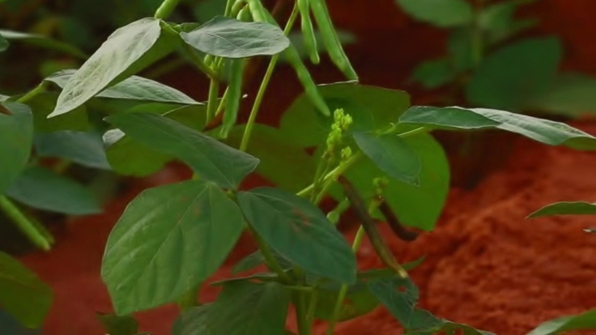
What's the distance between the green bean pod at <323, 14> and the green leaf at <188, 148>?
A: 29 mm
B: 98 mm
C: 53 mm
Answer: B
